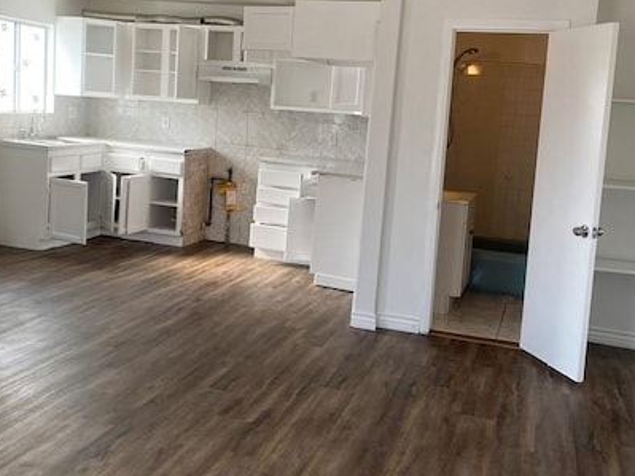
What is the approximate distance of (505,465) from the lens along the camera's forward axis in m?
3.16

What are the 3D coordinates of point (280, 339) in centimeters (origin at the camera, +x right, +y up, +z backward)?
(-22, -61, -456)

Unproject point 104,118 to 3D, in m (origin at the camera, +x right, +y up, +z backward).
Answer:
(-2.24, 1.25, -7.80)

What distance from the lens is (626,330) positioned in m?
4.95

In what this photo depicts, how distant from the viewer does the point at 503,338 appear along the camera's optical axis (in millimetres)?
4904

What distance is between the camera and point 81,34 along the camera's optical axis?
7167 mm

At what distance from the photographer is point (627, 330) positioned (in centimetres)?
495

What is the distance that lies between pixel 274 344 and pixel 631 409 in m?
1.91

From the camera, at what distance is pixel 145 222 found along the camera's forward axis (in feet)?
23.0

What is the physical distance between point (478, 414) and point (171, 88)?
4659mm

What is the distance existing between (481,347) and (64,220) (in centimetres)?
373

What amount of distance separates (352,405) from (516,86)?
16.1 feet

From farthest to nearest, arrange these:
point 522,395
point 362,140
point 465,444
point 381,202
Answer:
point 362,140, point 381,202, point 522,395, point 465,444

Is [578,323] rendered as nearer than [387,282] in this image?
Yes

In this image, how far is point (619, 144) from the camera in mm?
4796

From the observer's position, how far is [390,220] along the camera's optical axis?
486cm

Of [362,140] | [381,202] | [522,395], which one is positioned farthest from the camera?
[362,140]

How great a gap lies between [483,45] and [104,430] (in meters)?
5.83

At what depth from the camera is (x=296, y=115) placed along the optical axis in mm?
7200

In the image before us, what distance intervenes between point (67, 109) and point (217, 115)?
155cm

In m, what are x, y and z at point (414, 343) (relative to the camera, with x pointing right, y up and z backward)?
(0.59, -0.64, -4.69)

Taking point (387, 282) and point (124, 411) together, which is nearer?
point (124, 411)

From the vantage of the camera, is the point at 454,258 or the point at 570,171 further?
the point at 454,258
